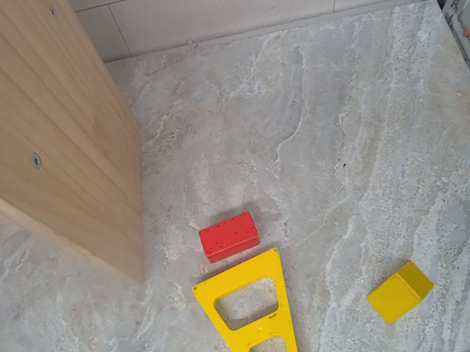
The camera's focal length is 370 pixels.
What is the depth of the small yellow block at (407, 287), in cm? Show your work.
True span ≈ 5.6 cm
Endpoints: (378, 313), (424, 273)
Span in pixels = √((424 - 378)² + (313 - 273)²) = 61 px
Distance = focal length × true span / span in pixels = 370 × 5.6 / 61 = 34.0 cm
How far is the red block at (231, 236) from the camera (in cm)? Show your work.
True span ≈ 5.9 cm
Endpoints: (203, 248), (255, 227)
Span in pixels = √((255 - 203)² + (248 - 227)²) = 56 px
Distance = focal length × true span / span in pixels = 370 × 5.9 / 56 = 39.0 cm
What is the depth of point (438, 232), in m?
0.376
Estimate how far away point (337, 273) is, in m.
0.377
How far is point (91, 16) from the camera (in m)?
0.508
